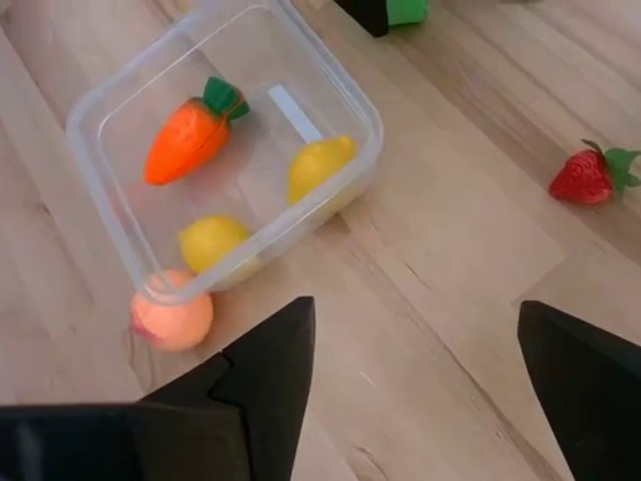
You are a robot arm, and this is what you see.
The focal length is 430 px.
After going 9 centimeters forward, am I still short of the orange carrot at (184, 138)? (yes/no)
yes
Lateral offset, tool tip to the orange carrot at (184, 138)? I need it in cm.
14.2 centimeters to the left
